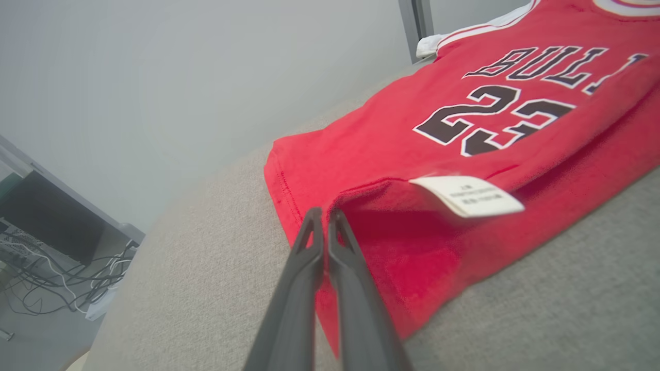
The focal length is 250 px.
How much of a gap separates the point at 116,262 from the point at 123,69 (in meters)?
0.89

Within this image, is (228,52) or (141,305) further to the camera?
(228,52)

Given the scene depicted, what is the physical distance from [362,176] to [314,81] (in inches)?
18.77

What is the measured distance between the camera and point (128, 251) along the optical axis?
40.83 inches

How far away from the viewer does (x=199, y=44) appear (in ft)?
1.70

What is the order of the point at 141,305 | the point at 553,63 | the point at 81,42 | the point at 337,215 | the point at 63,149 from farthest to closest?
the point at 63,149, the point at 81,42, the point at 141,305, the point at 553,63, the point at 337,215

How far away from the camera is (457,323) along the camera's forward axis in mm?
119

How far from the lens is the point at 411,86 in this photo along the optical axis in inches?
10.80

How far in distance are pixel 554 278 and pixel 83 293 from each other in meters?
1.47

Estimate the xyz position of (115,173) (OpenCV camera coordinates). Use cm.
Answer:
(-54.7, -1.5, 63.8)

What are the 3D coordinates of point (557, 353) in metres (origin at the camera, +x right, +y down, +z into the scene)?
(0.093, 0.071, 0.098)

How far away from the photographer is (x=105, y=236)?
1.21 m

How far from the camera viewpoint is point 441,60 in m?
0.29

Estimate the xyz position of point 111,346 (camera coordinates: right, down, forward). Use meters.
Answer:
(-0.200, 0.154, 0.223)

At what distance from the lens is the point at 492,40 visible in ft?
0.90

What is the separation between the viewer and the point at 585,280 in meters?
0.11

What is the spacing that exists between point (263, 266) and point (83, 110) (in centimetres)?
63.3

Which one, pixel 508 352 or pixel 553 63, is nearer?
pixel 508 352

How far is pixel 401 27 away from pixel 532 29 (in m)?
0.38

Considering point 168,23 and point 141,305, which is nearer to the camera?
point 141,305

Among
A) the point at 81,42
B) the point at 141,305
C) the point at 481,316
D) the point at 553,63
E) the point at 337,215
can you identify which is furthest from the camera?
the point at 81,42

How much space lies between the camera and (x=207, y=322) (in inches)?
7.22

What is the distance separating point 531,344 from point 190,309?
0.22 meters
